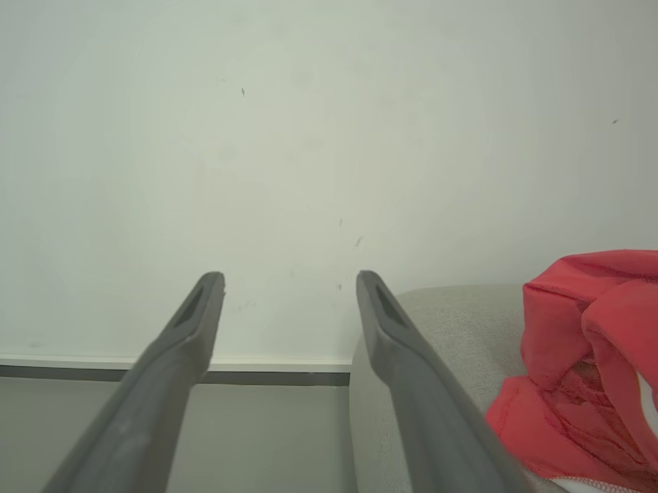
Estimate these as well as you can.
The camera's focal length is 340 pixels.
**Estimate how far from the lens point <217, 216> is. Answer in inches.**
Close to 22.2 in.

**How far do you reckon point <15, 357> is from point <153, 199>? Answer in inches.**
Just about 21.7 in.

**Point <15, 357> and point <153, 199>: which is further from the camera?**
It's point <15, 357>.

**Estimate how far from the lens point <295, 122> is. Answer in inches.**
Roughly 20.1 in.

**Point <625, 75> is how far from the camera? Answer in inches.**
Point <625, 75> sits about 19.3 in away.

